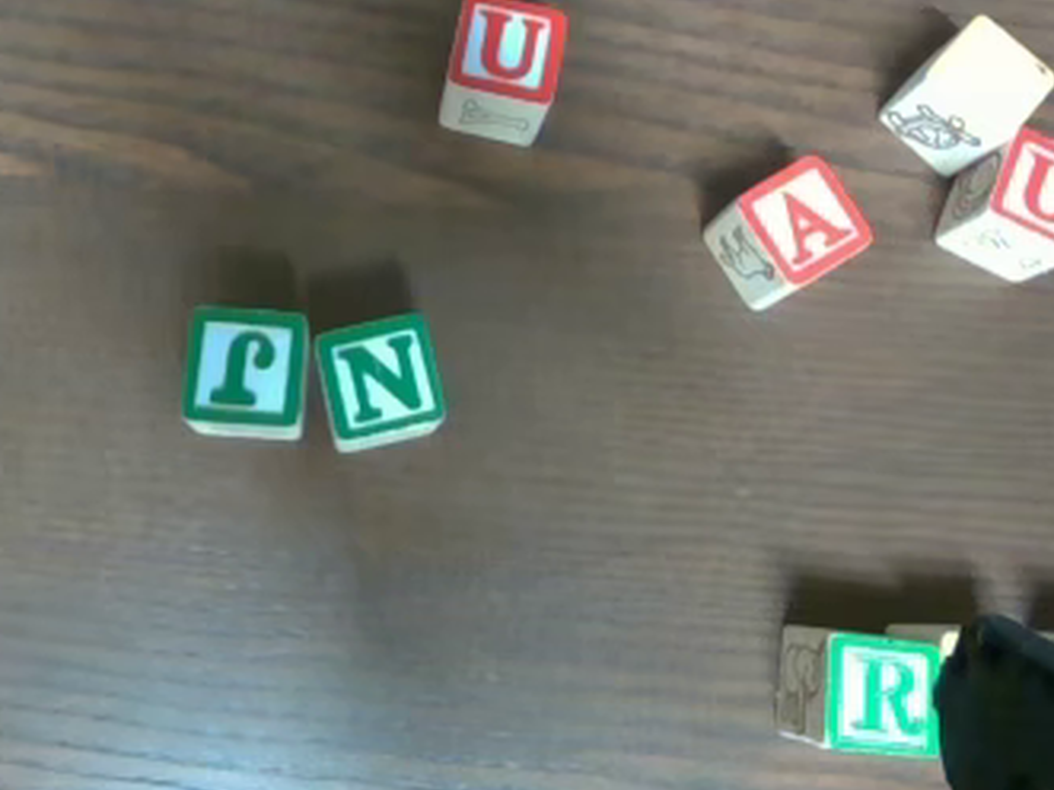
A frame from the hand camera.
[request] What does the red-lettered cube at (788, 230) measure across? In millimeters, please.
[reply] 38 mm
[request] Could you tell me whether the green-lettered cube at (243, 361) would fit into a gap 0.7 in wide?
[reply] no
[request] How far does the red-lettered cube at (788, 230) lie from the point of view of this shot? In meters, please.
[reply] 0.285 m
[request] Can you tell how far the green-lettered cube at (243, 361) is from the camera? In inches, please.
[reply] 10.5 in
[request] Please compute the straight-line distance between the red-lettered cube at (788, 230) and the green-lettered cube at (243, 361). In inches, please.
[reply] 6.0 in
